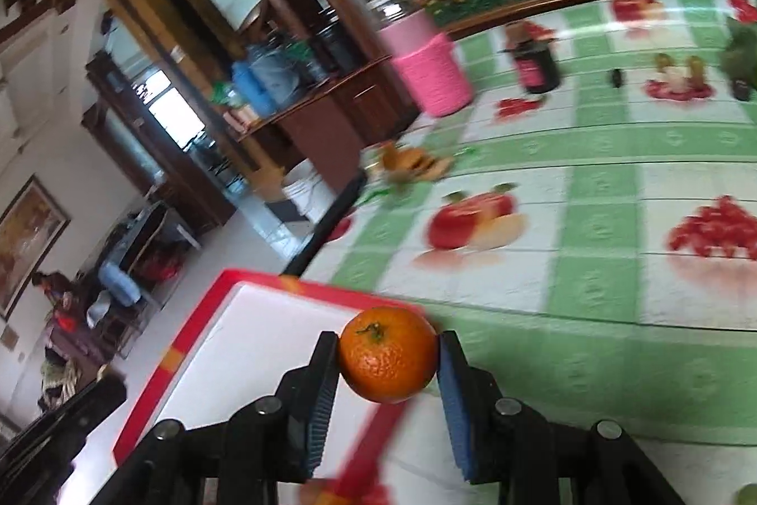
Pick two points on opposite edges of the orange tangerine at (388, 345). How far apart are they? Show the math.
Real size ≈ 3.5 cm
Edge pixels: (388, 305), (388, 404)
Size in pixels = 404 − 305 = 99 px
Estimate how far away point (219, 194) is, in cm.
347.9
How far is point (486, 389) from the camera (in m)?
0.08
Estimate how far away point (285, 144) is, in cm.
205.7
